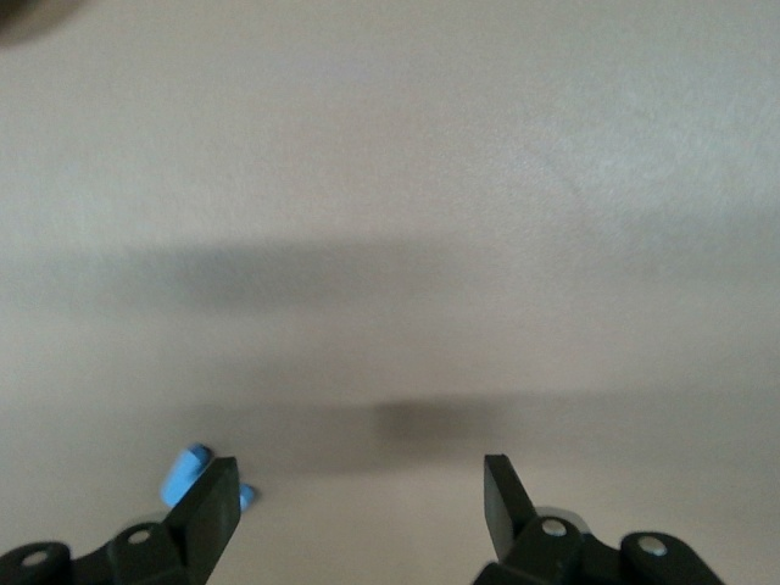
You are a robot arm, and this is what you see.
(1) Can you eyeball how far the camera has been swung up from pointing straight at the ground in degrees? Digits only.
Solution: 11
